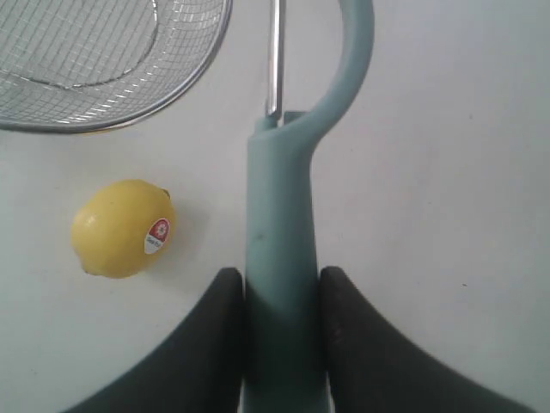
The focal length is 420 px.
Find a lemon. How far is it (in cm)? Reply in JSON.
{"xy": [121, 231], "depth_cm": 25.3}
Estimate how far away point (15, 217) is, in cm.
29.1
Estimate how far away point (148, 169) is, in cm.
31.4
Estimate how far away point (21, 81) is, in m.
0.297
